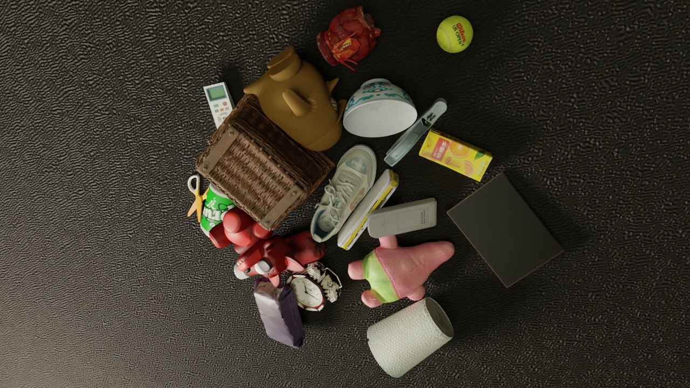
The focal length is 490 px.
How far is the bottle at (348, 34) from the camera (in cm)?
94.0
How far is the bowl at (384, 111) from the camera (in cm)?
97.2
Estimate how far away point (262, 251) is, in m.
1.018
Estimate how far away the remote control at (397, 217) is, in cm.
105.9
